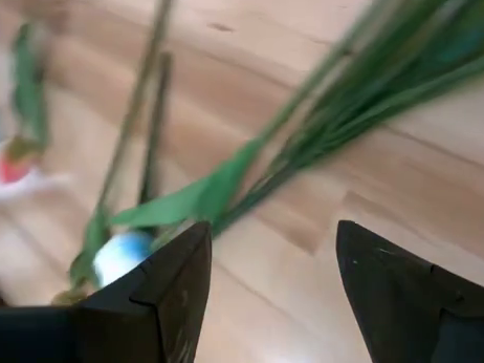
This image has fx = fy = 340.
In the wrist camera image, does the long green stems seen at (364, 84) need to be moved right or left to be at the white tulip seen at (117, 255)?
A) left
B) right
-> A
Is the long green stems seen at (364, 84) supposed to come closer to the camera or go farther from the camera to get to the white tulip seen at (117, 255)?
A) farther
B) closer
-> A
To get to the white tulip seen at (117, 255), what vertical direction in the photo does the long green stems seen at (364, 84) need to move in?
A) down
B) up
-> A
